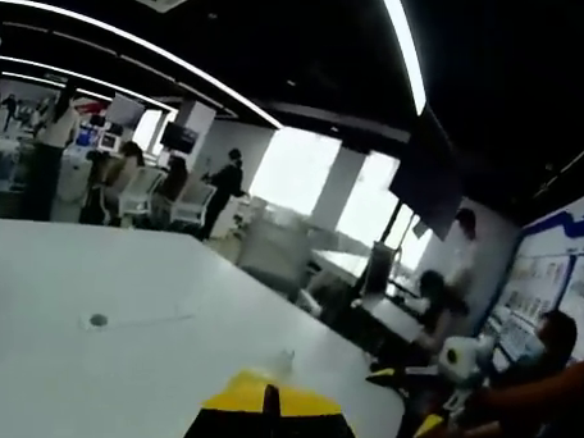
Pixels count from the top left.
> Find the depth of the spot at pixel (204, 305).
Roughly 0.693 m.
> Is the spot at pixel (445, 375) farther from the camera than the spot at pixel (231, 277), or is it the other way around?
The spot at pixel (231, 277) is further away.
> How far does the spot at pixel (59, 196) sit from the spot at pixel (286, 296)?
I get 2.566 m.
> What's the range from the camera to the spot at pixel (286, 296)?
About 1.634 m from the camera.
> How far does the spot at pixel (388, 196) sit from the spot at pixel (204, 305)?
My estimate is 4.624 m.
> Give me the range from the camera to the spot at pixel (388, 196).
4.794 m, roughly.
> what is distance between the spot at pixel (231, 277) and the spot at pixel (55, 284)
Just about 0.641 m.
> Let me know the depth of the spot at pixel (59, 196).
Somewhere near 2.079 m.
